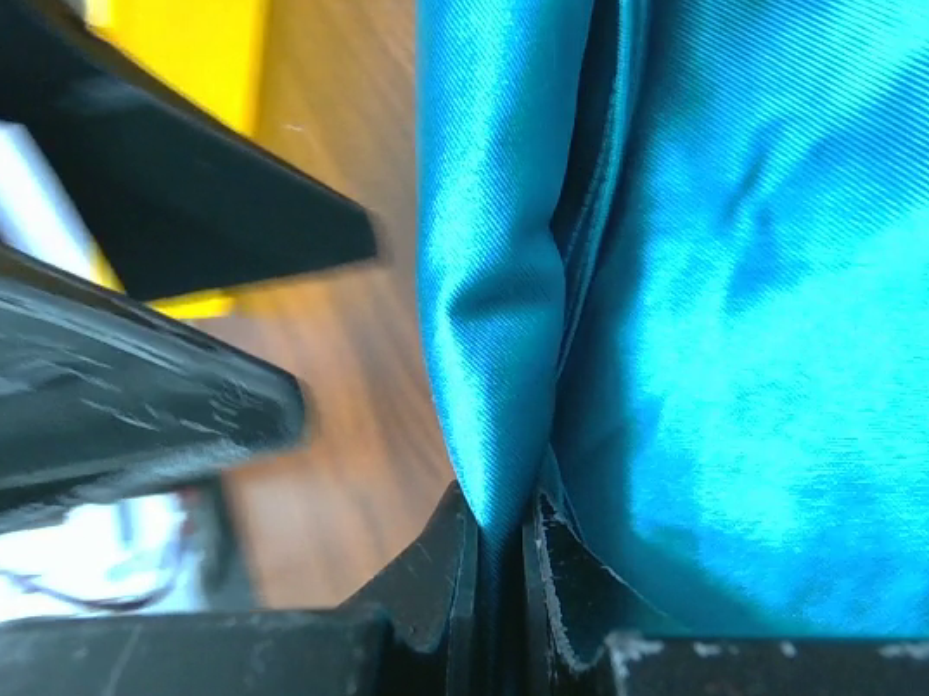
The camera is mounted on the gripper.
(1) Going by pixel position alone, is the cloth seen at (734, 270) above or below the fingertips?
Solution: above
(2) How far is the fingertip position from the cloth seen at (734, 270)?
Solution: 69 mm
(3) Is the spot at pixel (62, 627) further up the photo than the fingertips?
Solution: no
